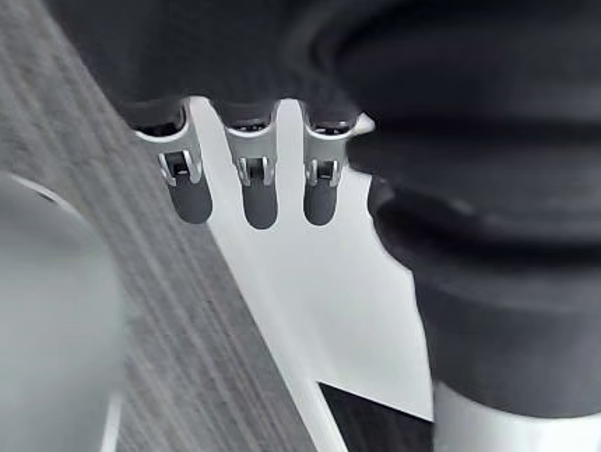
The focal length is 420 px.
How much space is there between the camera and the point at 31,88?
610mm

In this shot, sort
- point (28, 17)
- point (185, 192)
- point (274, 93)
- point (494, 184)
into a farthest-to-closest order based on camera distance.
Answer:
point (28, 17), point (185, 192), point (274, 93), point (494, 184)

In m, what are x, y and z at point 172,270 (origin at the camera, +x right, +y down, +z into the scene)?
(-0.196, 0.071, 0.670)

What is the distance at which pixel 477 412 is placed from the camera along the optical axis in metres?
0.074

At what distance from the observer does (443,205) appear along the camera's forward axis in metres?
0.063

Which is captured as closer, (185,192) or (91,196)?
(185,192)

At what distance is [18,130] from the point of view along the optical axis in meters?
0.606

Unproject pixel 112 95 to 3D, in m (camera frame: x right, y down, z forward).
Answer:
(-0.041, -0.028, 0.100)

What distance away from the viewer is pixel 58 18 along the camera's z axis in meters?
0.080

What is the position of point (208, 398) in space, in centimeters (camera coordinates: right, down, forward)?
(-14.9, 28.3, 69.0)

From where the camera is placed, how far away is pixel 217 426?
2.283 ft

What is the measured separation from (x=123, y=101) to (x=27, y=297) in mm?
84

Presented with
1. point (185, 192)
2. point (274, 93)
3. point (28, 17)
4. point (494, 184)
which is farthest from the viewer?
point (28, 17)

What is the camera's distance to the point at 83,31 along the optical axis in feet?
0.263

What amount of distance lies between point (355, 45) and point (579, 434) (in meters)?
0.077

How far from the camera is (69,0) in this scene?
7.4 cm

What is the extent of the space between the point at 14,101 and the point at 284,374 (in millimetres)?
585

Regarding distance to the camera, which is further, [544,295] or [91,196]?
[91,196]

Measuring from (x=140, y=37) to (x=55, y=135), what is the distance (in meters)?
0.620

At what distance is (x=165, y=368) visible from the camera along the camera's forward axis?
0.664m

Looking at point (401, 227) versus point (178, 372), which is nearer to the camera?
point (401, 227)
